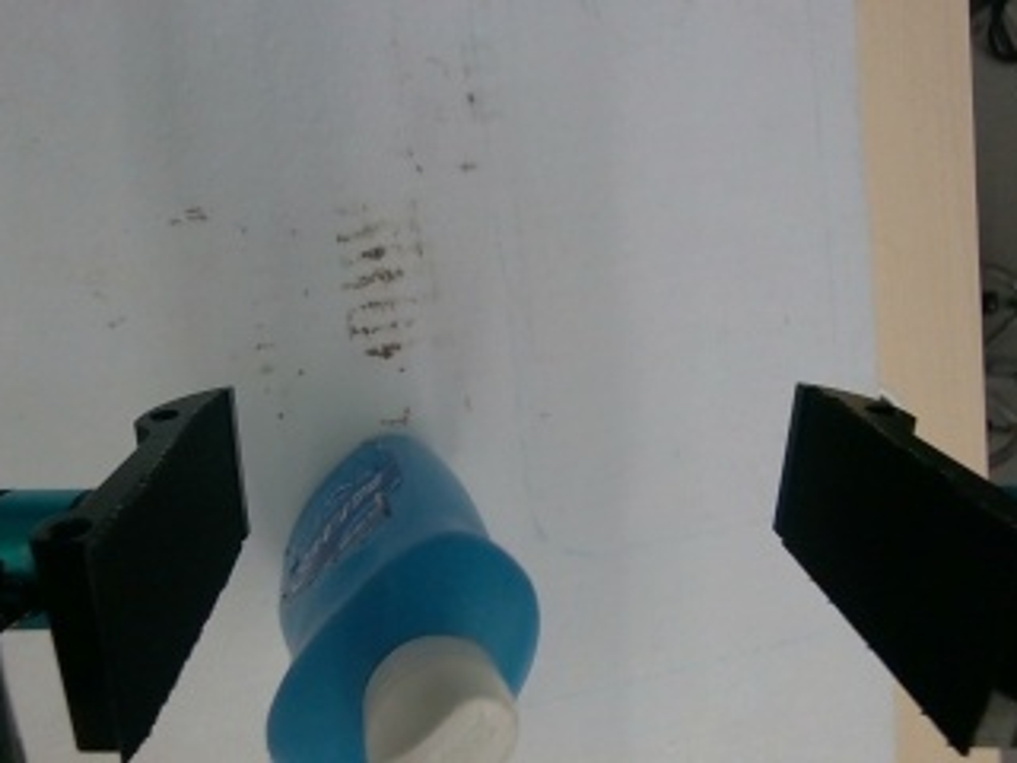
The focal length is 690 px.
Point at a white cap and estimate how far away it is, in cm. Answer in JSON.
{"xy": [440, 716], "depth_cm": 13.4}
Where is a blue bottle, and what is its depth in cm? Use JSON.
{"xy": [408, 599], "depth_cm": 16.6}
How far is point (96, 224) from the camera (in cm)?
29.8
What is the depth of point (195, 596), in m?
0.09
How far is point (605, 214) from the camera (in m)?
0.34
